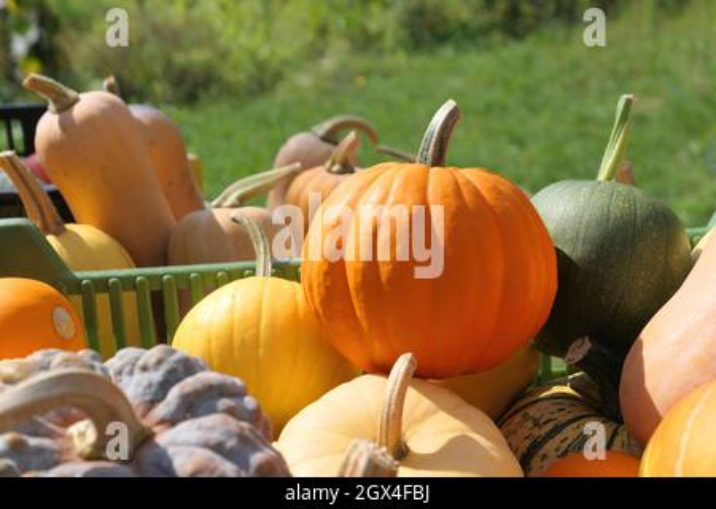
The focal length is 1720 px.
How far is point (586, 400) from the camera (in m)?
1.553
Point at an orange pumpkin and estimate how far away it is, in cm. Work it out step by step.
Pixel: (435, 287)
Opposite edges: (304, 255), (556, 274)
Apparent span = sqrt((556 - 304)^2 + (274 - 255)^2) = 253 px
Real span ≈ 21.4 cm
Distance = focal length * real span / apparent span = 1720 * 21.4 / 253 = 145.5 cm
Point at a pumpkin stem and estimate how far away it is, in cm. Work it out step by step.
Pixel: (396, 406)
Opposite edges: (390, 454), (404, 353)
Apparent span = sqrt((404 - 390)^2 + (454 - 353)^2) = 102 px
Real span ≈ 7.7 cm
Distance = focal length * real span / apparent span = 1720 * 7.7 / 102 = 129.8 cm
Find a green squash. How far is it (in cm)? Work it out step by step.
Pixel: (610, 255)
Opposite edges: (587, 369), (626, 96)
Apparent span = sqrt((626 - 587)^2 + (369 - 96)^2) = 276 px
Real span ≈ 24.9 cm
Distance = focal length * real span / apparent span = 1720 * 24.9 / 276 = 155.2 cm
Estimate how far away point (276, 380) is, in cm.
151.5
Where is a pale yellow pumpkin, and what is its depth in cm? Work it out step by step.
Pixel: (396, 428)
Opposite edges: (291, 422), (505, 441)
Apparent span = sqrt((505 - 291)^2 + (441 - 422)^2) = 215 px
Real span ≈ 17.0 cm
Distance = focal length * real span / apparent span = 1720 * 17.0 / 215 = 136.0 cm
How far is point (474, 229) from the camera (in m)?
1.455
